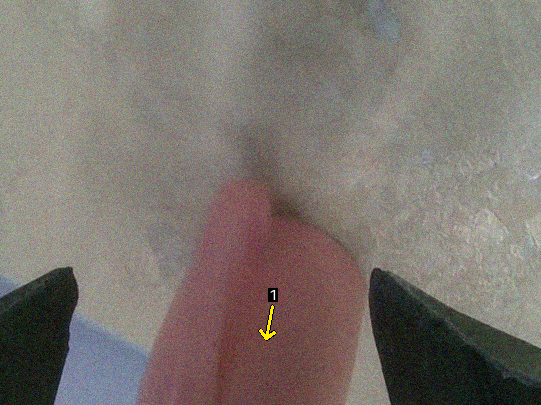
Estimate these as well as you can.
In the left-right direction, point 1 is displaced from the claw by 0.014 metres right.
